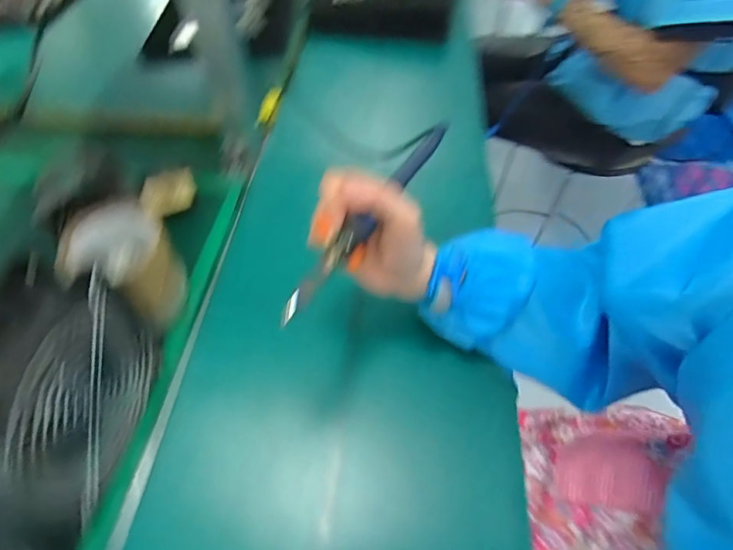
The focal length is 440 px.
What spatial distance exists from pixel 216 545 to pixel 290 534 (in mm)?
111

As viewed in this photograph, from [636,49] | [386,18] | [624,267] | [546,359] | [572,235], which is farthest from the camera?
[572,235]

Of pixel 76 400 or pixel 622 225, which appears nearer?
pixel 76 400

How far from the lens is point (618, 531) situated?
0.389 m

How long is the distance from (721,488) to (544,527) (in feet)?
0.656

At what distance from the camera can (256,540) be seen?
0.652m

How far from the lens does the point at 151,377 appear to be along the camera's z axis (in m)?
0.348

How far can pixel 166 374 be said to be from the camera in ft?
1.247

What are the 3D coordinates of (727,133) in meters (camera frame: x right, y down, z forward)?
(0.901, -0.359, 1.208)

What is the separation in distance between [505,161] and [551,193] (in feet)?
0.623

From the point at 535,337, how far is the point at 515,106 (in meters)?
0.749

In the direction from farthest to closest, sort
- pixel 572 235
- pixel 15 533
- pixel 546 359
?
pixel 572 235 → pixel 546 359 → pixel 15 533

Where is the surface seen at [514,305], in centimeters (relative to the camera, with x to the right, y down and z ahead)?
(12.1, 2.5, 37.7)

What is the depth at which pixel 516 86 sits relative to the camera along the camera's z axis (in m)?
0.974

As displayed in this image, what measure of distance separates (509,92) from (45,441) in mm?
1017

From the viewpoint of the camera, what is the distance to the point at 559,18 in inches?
30.90

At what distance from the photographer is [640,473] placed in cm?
40.8

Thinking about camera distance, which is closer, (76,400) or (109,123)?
(76,400)

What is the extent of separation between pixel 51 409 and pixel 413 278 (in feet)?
0.893

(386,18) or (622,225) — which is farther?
(386,18)

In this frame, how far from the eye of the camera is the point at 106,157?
437 millimetres

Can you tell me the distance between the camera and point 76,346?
25.9 cm

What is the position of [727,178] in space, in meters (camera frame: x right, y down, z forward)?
(0.969, -0.261, 1.295)
